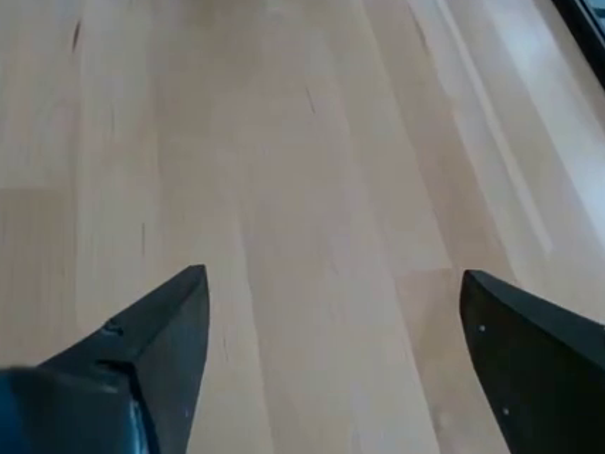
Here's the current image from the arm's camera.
Taking the spot at pixel 340,420 as the closer one, how much farther is the spot at pixel 376,153? -> about 8.8 centimeters
Can you tell me whether the spot at pixel 550,166 or the spot at pixel 9,247 is closer to the camera? -> the spot at pixel 9,247
Under 60 centimeters from the camera, the spot at pixel 413,447? Answer yes or no. -> yes
Check which of the spot at pixel 354,9 and the spot at pixel 250,390 is farther from the camera. -> the spot at pixel 354,9
